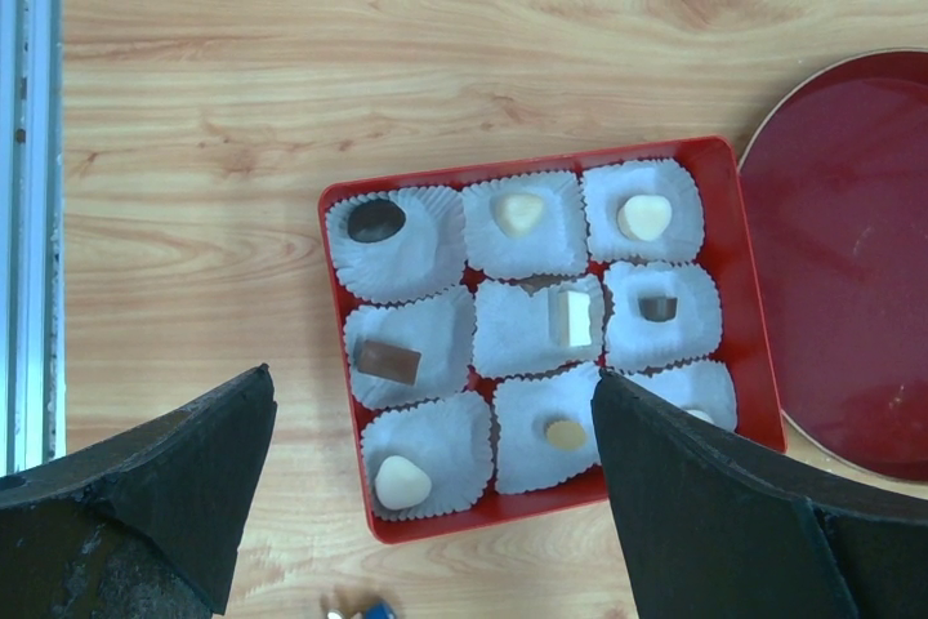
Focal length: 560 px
can u tell if the red lid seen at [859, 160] is left or right of gripper

right

can u tell if the red box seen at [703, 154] is left or right of gripper

right

can u tell if the brown chocolate seen at [388, 361] is left or right of gripper

left

What advance is still needed to bring the fingertips level with the brown chocolate seen at [388, 361]?

11.6 centimetres

How much farther forward along the gripper's pointing direction is the red lid than the fingertips?

26.2 centimetres

